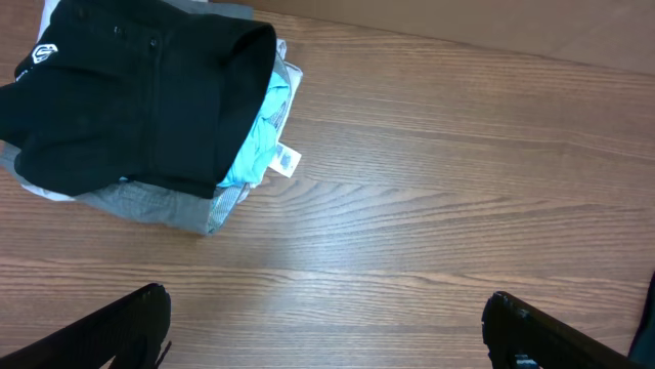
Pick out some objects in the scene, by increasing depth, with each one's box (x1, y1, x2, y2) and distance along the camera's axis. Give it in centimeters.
1. black folded shirt: [0, 0, 276, 198], 31.2 cm
2. gray folded garment: [0, 0, 289, 235], 35.4 cm
3. light blue garment: [218, 73, 290, 188], 35.9 cm

